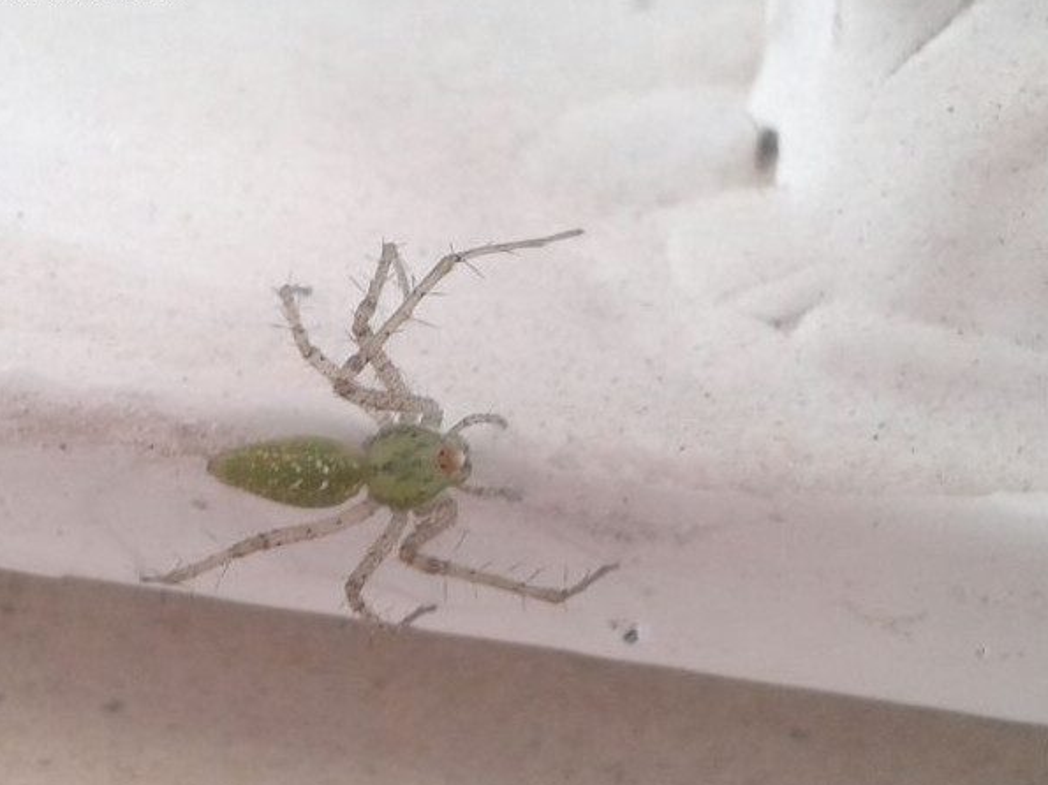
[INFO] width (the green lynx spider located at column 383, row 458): 1.6 centimetres.
